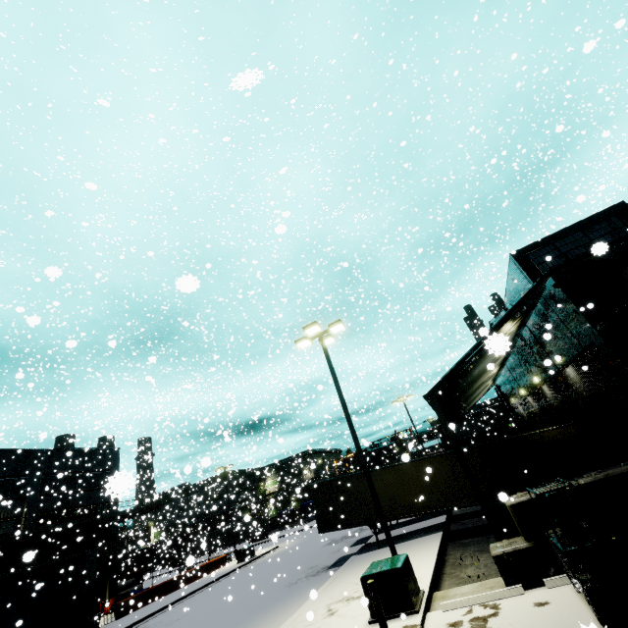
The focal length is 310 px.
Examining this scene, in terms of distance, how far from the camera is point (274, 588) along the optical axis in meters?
18.1

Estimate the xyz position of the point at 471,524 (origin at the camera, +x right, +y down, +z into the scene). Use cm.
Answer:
(949, 1268, 1892)

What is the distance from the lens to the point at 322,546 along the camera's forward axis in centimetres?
2730

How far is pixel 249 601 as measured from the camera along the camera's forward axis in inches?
675

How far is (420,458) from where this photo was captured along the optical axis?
18312 millimetres

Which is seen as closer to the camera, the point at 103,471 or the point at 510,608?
the point at 510,608

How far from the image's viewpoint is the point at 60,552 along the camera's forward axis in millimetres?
28625

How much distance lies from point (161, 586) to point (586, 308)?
36.7 meters

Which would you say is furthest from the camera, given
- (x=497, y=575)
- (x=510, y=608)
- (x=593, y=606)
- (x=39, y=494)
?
(x=39, y=494)

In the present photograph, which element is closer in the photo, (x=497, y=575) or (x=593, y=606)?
(x=593, y=606)

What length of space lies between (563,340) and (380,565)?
11.4 metres

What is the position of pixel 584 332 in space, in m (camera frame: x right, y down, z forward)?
(9.83, 0.66, 11.42)

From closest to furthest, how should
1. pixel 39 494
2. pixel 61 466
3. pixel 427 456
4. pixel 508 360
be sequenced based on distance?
pixel 427 456 < pixel 508 360 < pixel 39 494 < pixel 61 466

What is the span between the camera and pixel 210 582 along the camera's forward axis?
2656 centimetres

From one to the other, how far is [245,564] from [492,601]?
30527 millimetres

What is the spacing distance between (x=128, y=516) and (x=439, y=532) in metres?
37.1

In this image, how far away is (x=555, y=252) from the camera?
14.7 meters

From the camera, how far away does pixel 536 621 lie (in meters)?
6.75

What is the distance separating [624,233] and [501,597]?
15213 mm

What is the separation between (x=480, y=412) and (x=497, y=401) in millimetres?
4734

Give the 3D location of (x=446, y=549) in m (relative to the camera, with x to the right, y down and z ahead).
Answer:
(6.47, 11.48, 15.27)

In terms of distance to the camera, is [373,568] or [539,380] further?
[539,380]

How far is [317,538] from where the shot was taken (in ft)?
110
